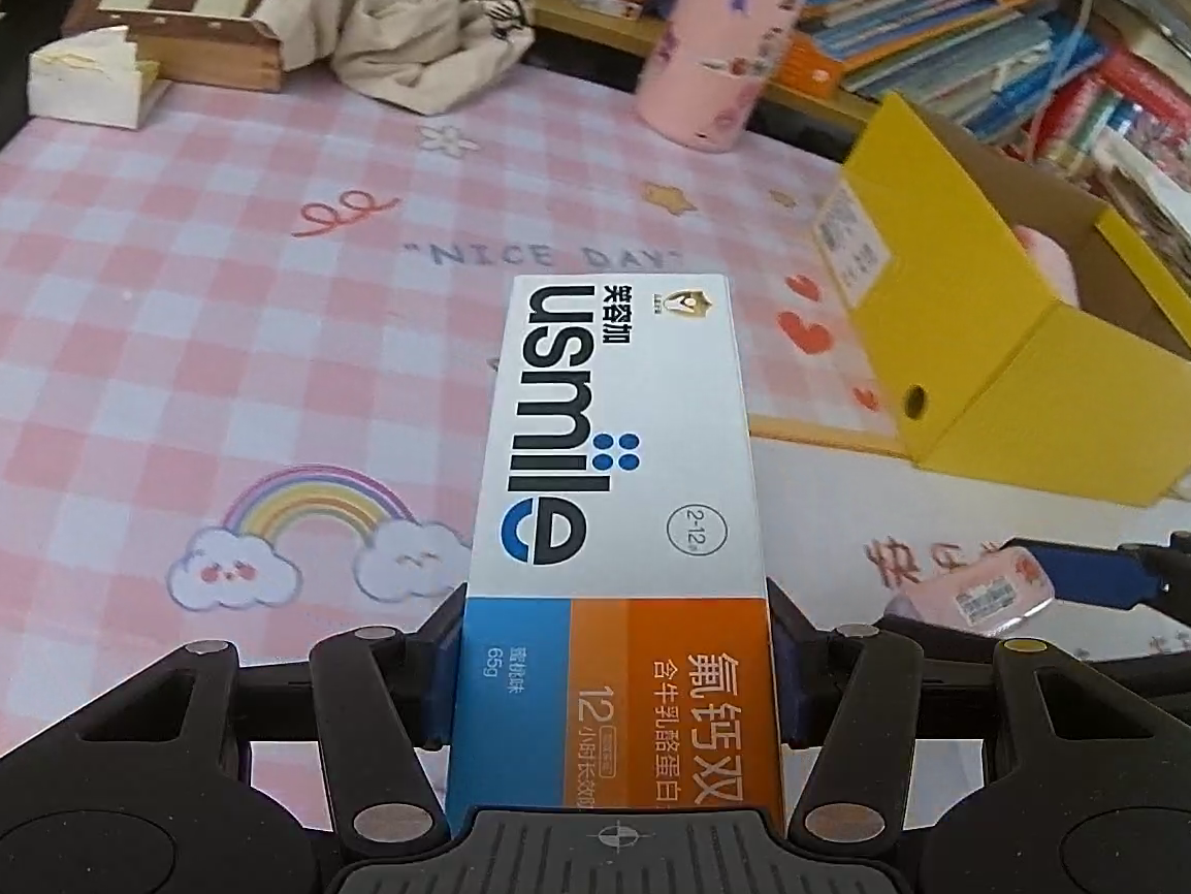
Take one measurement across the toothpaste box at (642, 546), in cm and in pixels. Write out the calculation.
Physical span ≈ 5.0 cm
Edge pixels: (473, 548), (762, 546)
Span in pixels = √((762 − 473)² + (548 − 546)²) = 289 px
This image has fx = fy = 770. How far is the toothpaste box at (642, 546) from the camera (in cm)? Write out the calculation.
Distance from the camera = focal length × physical span / span in pixels = 770 × 5.0 / 289 = 13.3 cm
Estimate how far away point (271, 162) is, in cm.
36.6
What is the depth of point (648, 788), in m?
0.104
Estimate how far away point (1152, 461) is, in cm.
40.9
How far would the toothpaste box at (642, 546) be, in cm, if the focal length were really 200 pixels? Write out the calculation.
Distance from the camera = focal length × physical span / span in pixels = 200 × 5.0 / 289 = 3.5 cm
